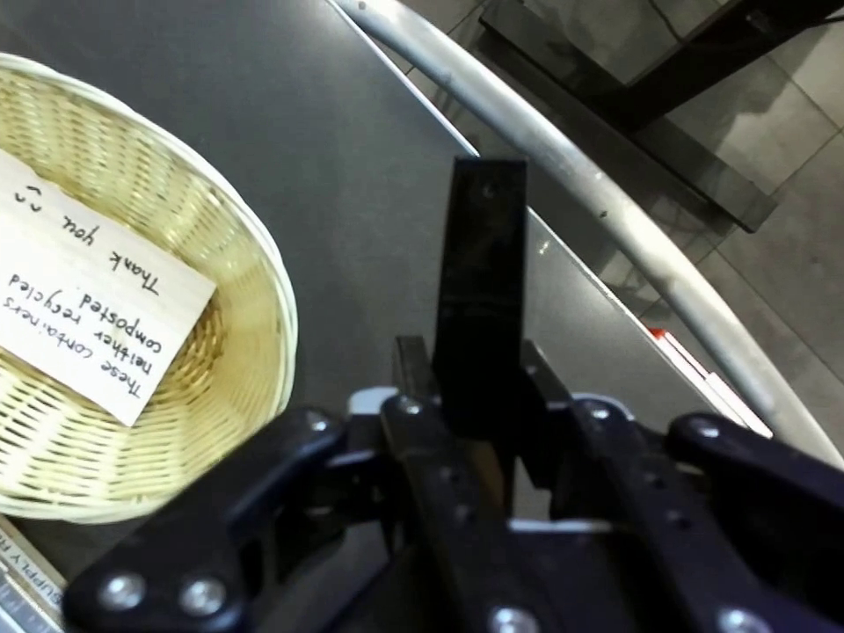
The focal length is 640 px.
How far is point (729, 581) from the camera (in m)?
0.08
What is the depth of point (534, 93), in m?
1.20
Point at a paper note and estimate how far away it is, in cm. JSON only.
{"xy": [30, 266], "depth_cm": 29.7}
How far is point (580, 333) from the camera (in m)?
0.31
